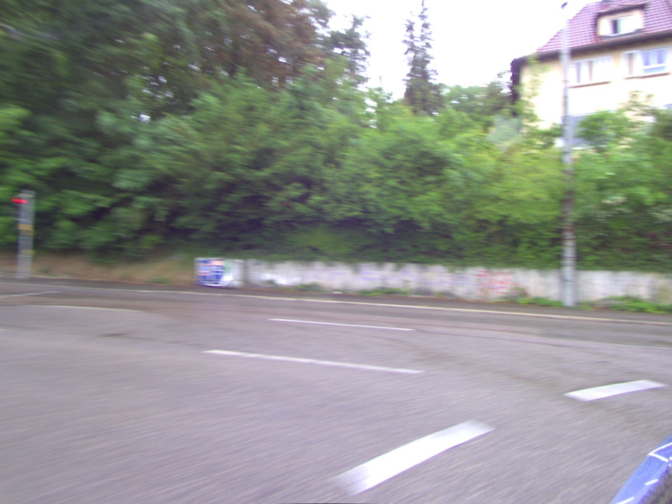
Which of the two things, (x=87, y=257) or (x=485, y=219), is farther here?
(x=87, y=257)

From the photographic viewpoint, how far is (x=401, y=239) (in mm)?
14809

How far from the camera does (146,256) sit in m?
17.6

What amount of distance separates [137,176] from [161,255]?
3335mm

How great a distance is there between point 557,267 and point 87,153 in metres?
17.9

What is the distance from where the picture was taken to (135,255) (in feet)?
56.9

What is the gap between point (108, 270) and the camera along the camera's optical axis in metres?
17.4

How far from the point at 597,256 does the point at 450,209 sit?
15.1ft

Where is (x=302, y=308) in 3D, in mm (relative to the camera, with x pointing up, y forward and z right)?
(-1462, 11219, -896)

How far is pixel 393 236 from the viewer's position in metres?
14.9

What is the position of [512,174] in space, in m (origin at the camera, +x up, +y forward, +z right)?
(2.31, 13.10, 5.50)

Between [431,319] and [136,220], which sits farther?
[136,220]

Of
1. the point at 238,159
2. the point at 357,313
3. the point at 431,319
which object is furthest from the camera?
the point at 238,159

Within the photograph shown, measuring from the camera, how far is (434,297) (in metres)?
14.2

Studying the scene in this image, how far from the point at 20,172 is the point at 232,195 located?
347 inches

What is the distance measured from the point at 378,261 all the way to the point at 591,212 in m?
6.85

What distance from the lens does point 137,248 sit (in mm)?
17669

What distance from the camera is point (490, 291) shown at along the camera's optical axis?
46.1ft

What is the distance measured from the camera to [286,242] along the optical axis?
624 inches

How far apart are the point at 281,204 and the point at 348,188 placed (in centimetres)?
237

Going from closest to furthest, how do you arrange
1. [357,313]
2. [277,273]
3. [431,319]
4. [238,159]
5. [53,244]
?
[431,319]
[357,313]
[238,159]
[277,273]
[53,244]

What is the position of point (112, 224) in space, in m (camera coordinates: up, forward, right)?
(1.12, 17.27, -9.35)

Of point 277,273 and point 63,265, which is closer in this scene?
point 277,273
